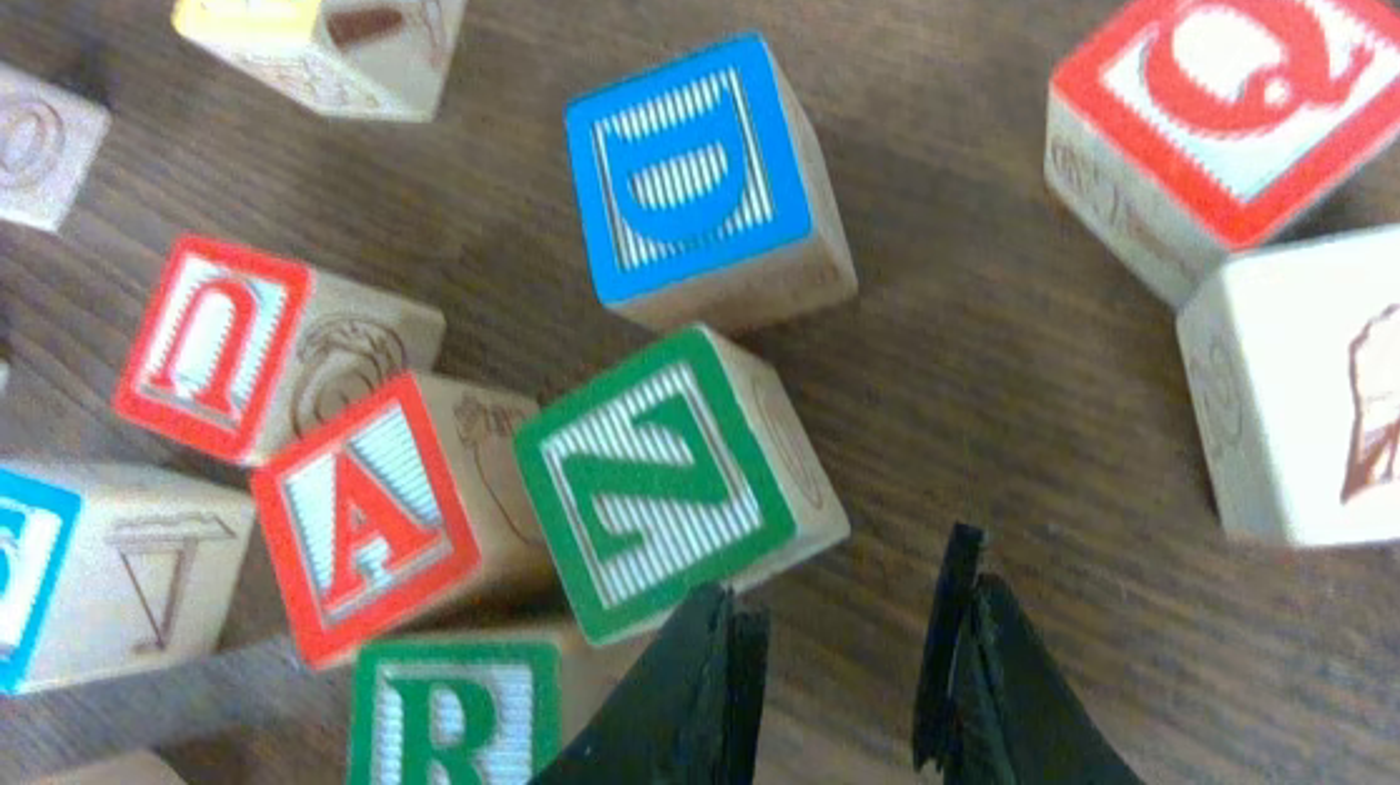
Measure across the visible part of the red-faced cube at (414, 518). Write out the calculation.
Real size ≈ 3.1 cm
Edge pixels: (371, 396), (446, 609)
Size in pixels = sqrt((446 - 371)^2 + (609 - 396)^2) = 226 px
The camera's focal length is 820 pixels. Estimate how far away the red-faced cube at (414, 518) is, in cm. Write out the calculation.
Distance from the camera = focal length * real size / size in pixels = 820 * 3.1 / 226 = 11.2 cm
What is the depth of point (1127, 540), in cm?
11.0
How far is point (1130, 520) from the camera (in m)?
0.110
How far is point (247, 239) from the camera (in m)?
0.163
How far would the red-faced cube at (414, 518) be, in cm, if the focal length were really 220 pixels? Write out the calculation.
Distance from the camera = focal length * real size / size in pixels = 220 * 3.1 / 226 = 3.0 cm
